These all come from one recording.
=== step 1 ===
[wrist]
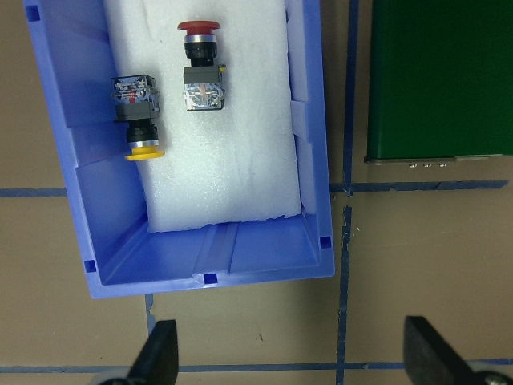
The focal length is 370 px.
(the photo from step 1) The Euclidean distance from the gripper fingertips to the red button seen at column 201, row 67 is 0.258m.
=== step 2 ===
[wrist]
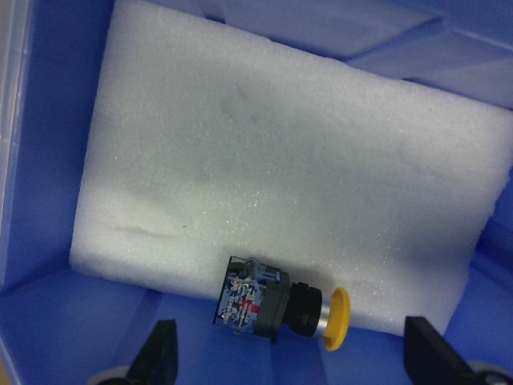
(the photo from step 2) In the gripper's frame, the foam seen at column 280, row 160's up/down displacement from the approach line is 0.070m up.
